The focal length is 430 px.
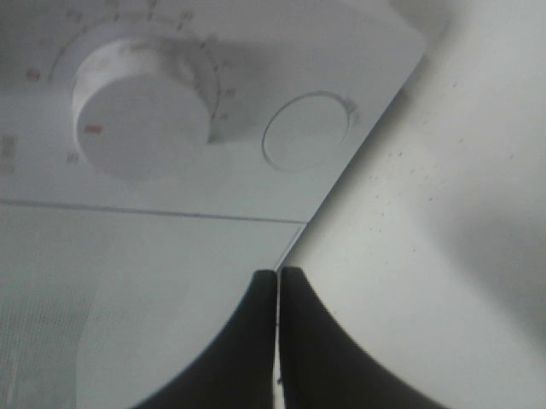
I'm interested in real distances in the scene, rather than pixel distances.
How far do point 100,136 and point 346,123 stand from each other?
0.282 feet

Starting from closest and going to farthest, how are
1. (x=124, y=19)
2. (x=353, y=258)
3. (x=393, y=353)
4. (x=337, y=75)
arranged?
(x=124, y=19), (x=337, y=75), (x=393, y=353), (x=353, y=258)

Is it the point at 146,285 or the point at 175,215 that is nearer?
the point at 175,215

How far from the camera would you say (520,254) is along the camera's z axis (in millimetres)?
134

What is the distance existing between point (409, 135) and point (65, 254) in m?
0.14

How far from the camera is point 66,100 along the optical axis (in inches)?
4.64

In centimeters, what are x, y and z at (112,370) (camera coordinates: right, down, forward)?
(-8.2, 9.2, 22.0)

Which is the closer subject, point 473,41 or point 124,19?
point 124,19

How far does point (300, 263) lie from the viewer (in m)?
0.23

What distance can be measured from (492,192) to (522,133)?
0.068 feet

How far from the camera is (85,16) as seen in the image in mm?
106

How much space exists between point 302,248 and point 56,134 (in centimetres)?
13.5

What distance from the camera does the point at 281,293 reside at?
0.345ft

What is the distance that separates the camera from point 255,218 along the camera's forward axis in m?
0.18

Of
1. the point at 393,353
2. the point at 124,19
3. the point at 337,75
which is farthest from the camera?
the point at 393,353

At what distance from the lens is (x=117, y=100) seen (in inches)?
4.17

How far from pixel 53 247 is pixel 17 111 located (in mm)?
57

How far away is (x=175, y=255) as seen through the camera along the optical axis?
0.18 metres

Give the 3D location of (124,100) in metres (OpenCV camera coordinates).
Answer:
(-0.037, -0.022, 0.106)

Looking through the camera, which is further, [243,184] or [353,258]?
[353,258]

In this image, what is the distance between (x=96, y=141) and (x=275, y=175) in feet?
0.23

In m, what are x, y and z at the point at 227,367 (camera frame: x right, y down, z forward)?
(-0.008, 0.030, 0.072)

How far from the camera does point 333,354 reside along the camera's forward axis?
7.6 cm
